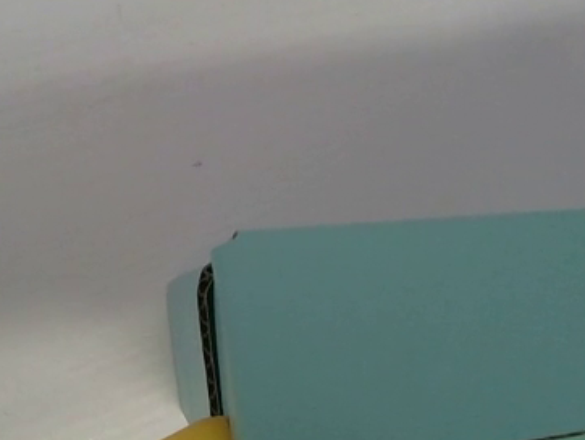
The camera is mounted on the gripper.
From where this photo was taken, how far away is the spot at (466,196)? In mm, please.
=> 220
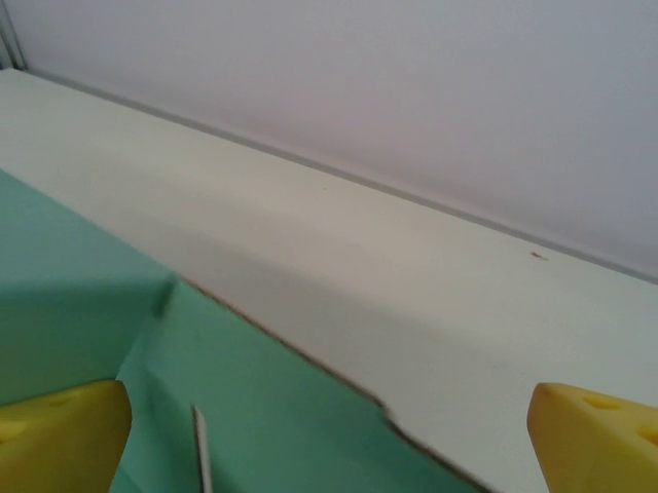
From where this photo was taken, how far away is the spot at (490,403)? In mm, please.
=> 324
